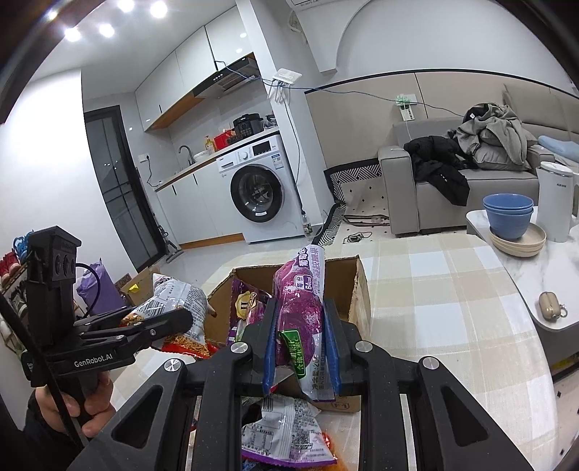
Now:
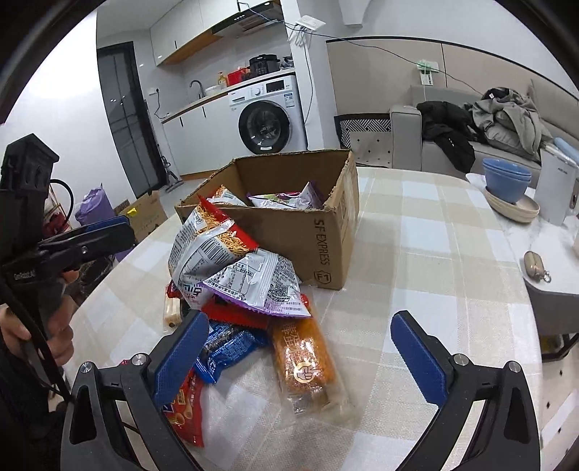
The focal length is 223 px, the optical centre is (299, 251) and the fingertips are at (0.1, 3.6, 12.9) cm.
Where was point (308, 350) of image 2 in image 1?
out of view
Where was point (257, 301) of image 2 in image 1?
[281, 455]
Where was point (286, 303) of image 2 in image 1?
[310, 450]
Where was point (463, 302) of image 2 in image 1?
[483, 397]
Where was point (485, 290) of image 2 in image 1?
[504, 374]
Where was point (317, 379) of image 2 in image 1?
out of view
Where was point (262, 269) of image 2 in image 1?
[281, 426]
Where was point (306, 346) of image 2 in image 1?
out of view
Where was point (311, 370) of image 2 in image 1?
out of view
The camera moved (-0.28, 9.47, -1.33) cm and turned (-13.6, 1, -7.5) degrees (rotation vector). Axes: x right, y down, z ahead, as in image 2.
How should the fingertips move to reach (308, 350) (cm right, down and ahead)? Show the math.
Same point in image 1: out of view, so can't triangulate
Depth by eye ~ 16.8 cm
Right of the camera ~ 0.7 cm
Down from the camera ~ 8.0 cm
Offset = (right, down, depth) - fingertips = (0.7, 8.0, 16.8) - (0.1, 3.6, 12.9) = (0.6, 4.4, 3.9) cm
Between the fingers? no
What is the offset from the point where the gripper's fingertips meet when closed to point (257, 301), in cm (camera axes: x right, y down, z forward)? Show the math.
Same point in image 1: (281, 455)
Lens distortion: too large to triangulate
Depth by eye ~ 18.0 cm
Right of the camera ~ -3.6 cm
Down from the camera ~ 4.2 cm
Offset = (right, down, depth) - fingertips = (-3.6, 4.2, 18.0) - (0.1, 3.6, 12.9) = (-3.7, 0.6, 5.1) cm
Between the fingers? no
